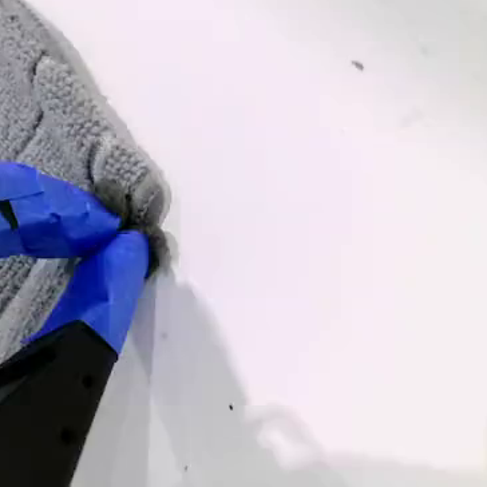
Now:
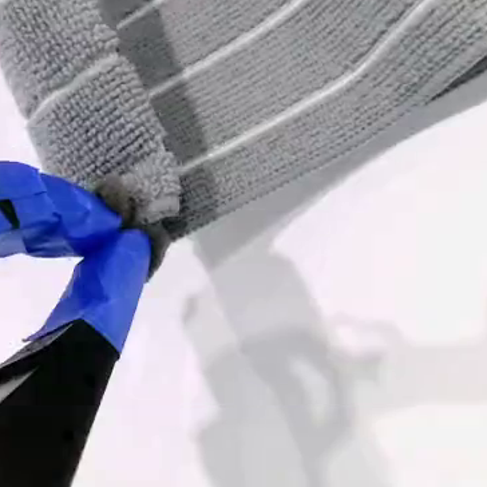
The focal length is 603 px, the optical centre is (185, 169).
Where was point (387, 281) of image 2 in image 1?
out of view
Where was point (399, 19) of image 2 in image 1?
out of view
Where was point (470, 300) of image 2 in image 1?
out of view
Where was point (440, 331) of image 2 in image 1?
out of view
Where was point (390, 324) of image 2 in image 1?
out of view
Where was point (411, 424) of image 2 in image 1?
out of view
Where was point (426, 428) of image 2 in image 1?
out of view
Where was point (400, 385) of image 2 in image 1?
out of view
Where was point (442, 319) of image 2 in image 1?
out of view
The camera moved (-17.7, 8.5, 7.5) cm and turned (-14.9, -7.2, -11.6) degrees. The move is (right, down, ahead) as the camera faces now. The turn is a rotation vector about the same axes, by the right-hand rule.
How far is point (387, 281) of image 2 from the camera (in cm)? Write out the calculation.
In image 1: out of view, so can't triangulate
Depth by eye ≈ 17.8 cm
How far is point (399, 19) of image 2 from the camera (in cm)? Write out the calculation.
In image 1: out of view, so can't triangulate
Depth by eye ≈ 15.5 cm
